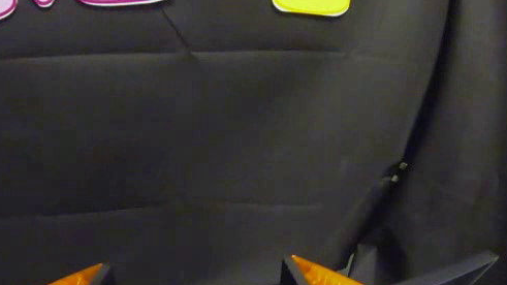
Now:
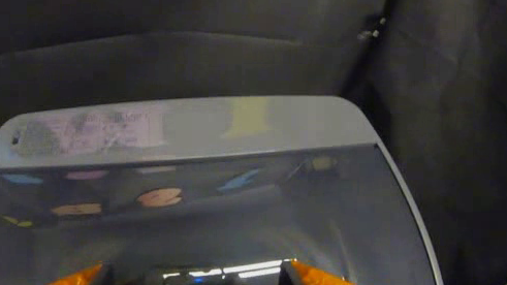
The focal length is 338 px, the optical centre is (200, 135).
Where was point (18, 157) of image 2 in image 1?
out of view
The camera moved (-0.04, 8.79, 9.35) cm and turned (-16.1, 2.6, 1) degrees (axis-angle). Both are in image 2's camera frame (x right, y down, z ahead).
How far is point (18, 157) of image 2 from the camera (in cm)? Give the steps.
In image 1: out of view, so can't triangulate
Depth by eye ≈ 27.8 cm
